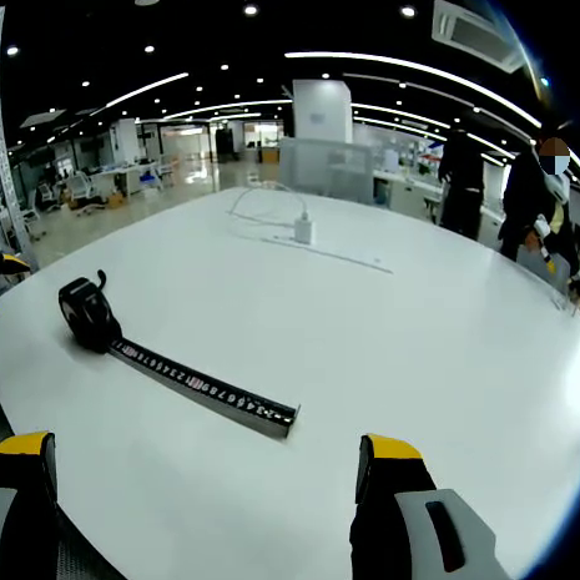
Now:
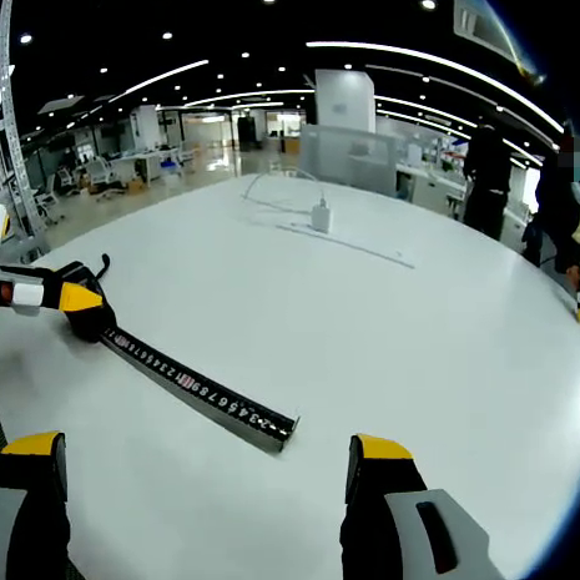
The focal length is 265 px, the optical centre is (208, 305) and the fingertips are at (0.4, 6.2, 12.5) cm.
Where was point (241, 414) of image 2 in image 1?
[248, 408]
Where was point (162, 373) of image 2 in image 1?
[172, 377]
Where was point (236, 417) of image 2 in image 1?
[244, 410]
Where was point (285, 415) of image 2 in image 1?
[287, 405]
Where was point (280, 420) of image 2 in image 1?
[283, 410]
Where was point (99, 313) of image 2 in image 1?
[105, 326]
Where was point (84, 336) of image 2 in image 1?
[92, 348]
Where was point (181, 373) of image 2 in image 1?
[190, 376]
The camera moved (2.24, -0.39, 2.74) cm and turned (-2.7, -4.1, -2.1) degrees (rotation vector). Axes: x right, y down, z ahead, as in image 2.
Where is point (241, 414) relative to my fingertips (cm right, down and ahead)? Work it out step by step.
Match in image 1: (248, 408)
Lens distortion: small
Without the rotation = (248, 408) rotated by (2.7, 4.1, 2.1) degrees = (263, 397)
Disparity in x = 263 − 241 = 22 px
Pixels from centre = 263 − 208 = 55 px
Depth = (focal length × move right − pixels from centre × move ahead) ÷ disparity = (265 × 2.24 − 55 × 2.74) ÷ 22 = (593.6 − 150.7) ÷ 22 = 442.9 ÷ 22 = 20.1 cm
Right of the camera ≈ 2.7 cm
Down from the camera ≈ 8.8 cm
From the fingertips = (right, down, depth) − fingertips = (2.7, 8.8, 20.1) − (0.4, 6.2, 12.5) = (2.3, 2.6, 7.6) cm
Would the fingertips close on that exact spot? no
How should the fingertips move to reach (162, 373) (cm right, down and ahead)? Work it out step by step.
Match in image 1: (172, 377)
Lens distortion: small
Without the rotation = (172, 377) rotated by (2.7, 4.1, 2.1) degrees = (189, 362)
Disparity in x = 189 − 162 = 27 px
Pixels from centre = 189 − 208 = -19 px
Depth = (focal length × move right − pixels from centre × move ahead) ÷ disparity = (265 × 2.24 − (-19) × 2.74) ÷ 27 = (593.6 − (-52.06)) ÷ 27 = 645.66 ÷ 27 = 23.9 cm
Right of the camera ≈ -4.3 cm
Down from the camera ≈ 6.3 cm
From the fingertips = (right, down, depth) − fingertips = (-4.3, 6.3, 23.9) − (0.4, 6.2, 12.5) = (-4.7, 0.1, 11.4) cm
Would the fingertips close on that exact spot? no
